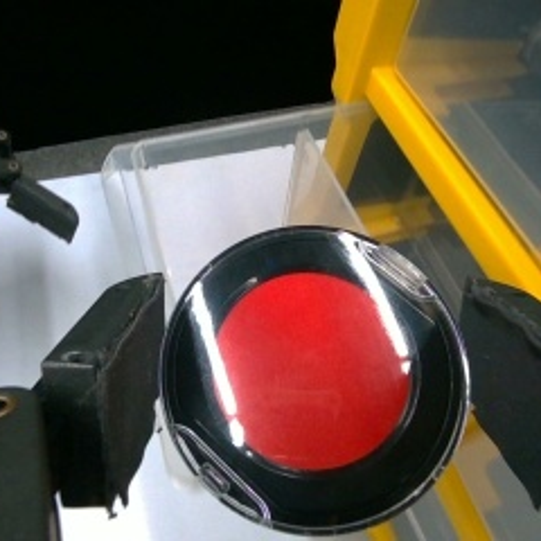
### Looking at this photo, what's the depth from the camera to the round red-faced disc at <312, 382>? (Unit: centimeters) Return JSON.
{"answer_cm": 8.1}

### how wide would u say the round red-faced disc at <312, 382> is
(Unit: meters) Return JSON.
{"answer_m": 0.032}

